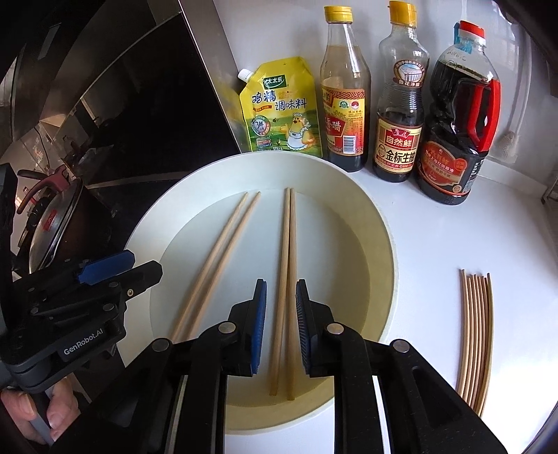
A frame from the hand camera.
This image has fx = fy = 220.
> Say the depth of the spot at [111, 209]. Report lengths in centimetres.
I'd estimate 30.6 cm.
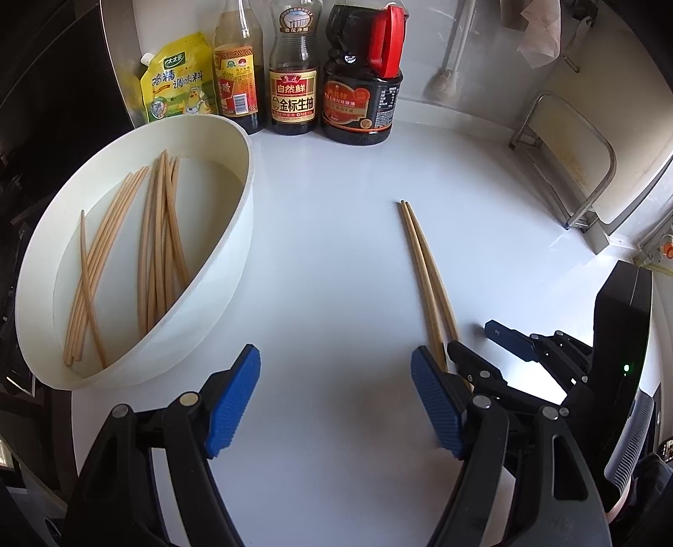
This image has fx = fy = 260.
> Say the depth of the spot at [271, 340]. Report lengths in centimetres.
I'd estimate 18.6 cm.
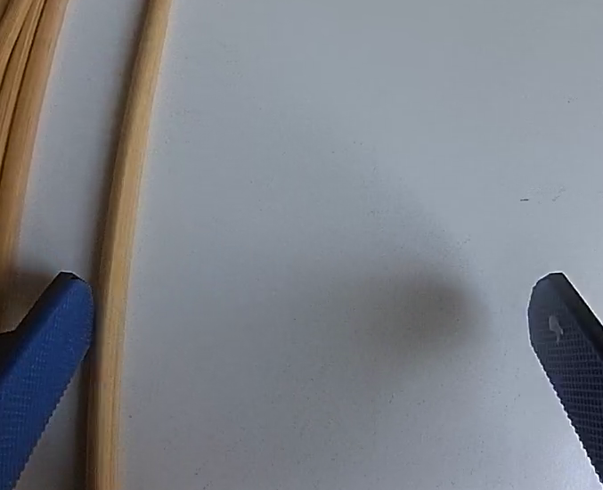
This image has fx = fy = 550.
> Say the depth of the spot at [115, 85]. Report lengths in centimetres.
I'd estimate 14.0 cm.
